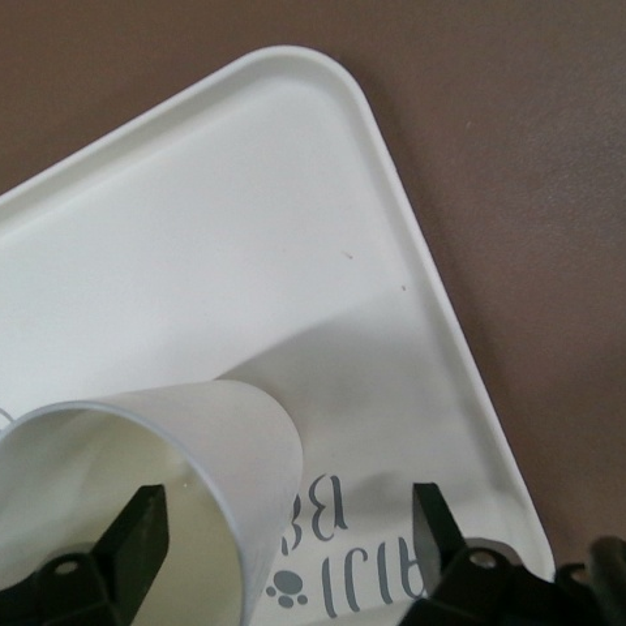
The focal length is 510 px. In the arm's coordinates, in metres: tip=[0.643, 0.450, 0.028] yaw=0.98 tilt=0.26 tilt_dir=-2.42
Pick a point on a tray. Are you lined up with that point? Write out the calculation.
Tray: at (228, 235)
Spot straight below the gripper: (288, 498)
Gap right in the picture ≈ -0.029 m
Gap up in the picture ≈ 0.089 m
Picture right, in the arm's axes = (cos(yaw), sin(yaw)) = (cos(0.98), sin(0.98)) = (0.557, 0.830)
Picture up, in the arm's axes = (-sin(yaw), cos(yaw)) = (-0.830, 0.557)
Move = gap right × picture right + gap up × picture up = -0.029 × (0.557, 0.830) + 0.089 × (-0.830, 0.557) = (-0.090, 0.026) m
Goal = tip + move = (0.643, 0.450) + (-0.090, 0.026) = (0.553, 0.476) m
Length of the move = √((-0.090)² + 0.026²) = 0.094 m
Lined up (within 0.02 m)? 0.094 ≥ 0.02, so no
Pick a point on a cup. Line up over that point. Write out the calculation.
Cup: at (162, 457)
Spot straight below the gripper: (288, 498)
Gap right in the picture ≈ -0.052 m
Gap up in the picture ≈ 0.007 m
Picture right, in the arm's axes = (cos(yaw), sin(yaw)) = (cos(0.98), sin(0.98)) = (0.557, 0.830)
Picture up, in the arm's axes = (-sin(yaw), cos(yaw)) = (-0.830, 0.557)
Move = gap right × picture right + gap up × picture up = -0.052 × (0.557, 0.830) + 0.007 × (-0.830, 0.557) = (-0.035, -0.039) m
Goal = tip + move = (0.643, 0.450) + (-0.035, -0.039) = (0.608, 0.411) m
Length of the move = √((-0.035)² + (-0.039)²) = 0.052 m
Lined up already (within 0.02 m)? 0.052 ≥ 0.02, so no
